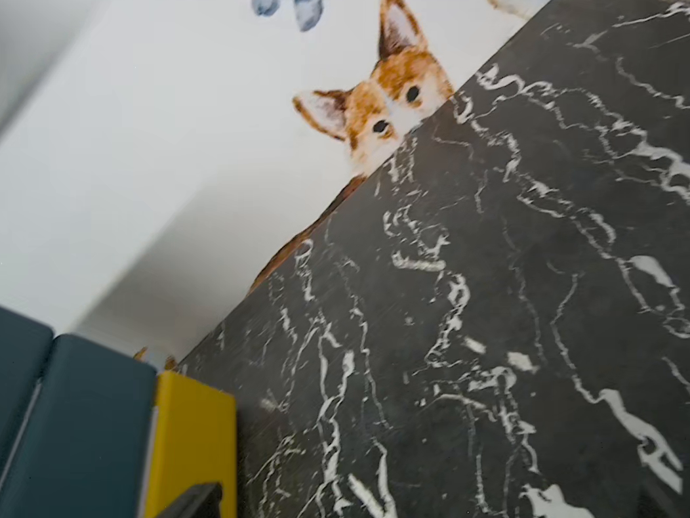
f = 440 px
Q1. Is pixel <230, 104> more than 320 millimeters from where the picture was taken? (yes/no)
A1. Yes.

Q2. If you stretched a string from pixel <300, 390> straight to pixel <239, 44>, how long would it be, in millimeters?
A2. 293 millimeters.

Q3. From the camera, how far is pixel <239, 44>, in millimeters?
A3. 425 millimeters.

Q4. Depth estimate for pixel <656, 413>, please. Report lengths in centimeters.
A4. 18.2 centimeters.

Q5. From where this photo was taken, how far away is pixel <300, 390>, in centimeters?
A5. 38.3 centimeters.

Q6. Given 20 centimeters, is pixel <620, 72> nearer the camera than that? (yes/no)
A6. No.

